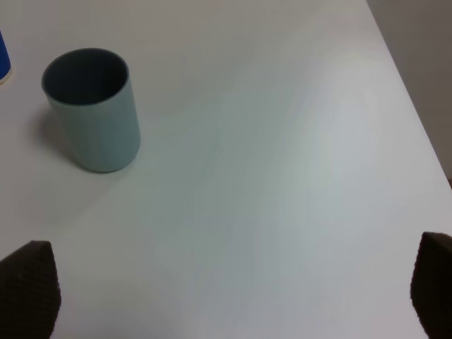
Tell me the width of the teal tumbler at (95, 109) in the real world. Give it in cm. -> around 6.2 centimetres
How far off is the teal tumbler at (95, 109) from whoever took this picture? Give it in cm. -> around 31.3 centimetres
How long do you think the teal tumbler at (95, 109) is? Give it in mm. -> around 109 millimetres
